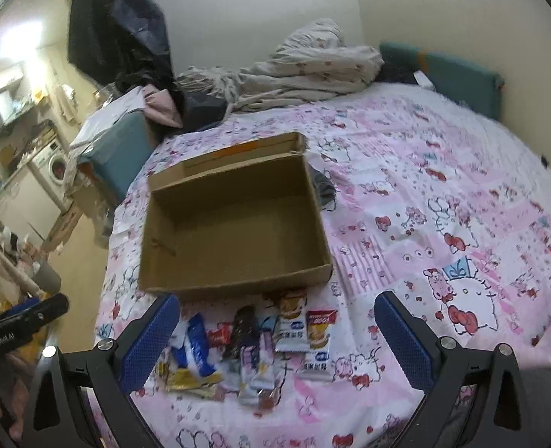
Question: depth from camera for the empty brown cardboard box at pixel column 233, row 221
Answer: ~17.3 inches

Question: How far into the scene is the blue pack at pixel column 197, row 347, counting from the camera?
Answer: ~11.2 inches

Question: Quick one: depth of the pink cartoon-print bed at pixel column 459, row 209?
Answer: ~14.1 inches

Question: Seen from the camera, which is farther off, the teal cushion at pixel column 452, row 79 or the point at column 246, row 50?
Answer: the point at column 246, row 50

Question: Say the depth of the point at column 396, row 334.
Answer: ~3.2 inches

Question: Looking at this photo, what's the depth of the crumpled blanket at pixel column 306, row 75?
Answer: ~35.9 inches

